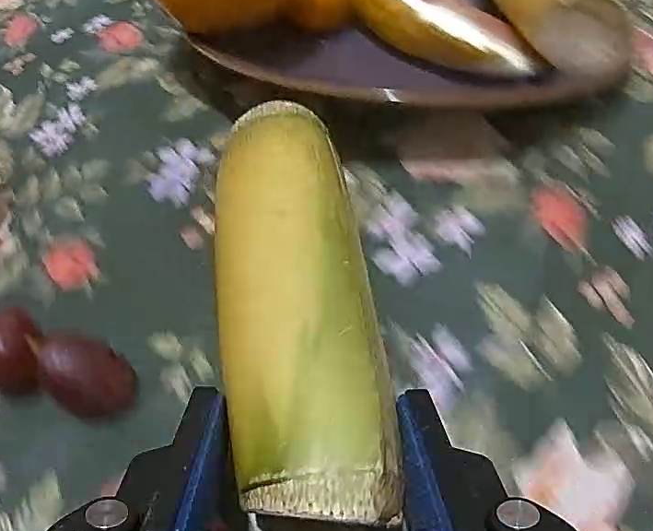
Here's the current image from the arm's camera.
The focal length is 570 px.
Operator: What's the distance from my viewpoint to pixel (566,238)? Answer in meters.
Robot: 0.156
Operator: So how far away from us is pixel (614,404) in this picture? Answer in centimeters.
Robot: 12.8
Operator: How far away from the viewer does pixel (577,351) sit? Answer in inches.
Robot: 5.4
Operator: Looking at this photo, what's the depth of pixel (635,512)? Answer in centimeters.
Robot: 11.2
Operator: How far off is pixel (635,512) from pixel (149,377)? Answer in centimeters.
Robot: 12.7
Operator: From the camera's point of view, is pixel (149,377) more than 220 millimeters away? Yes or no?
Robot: No
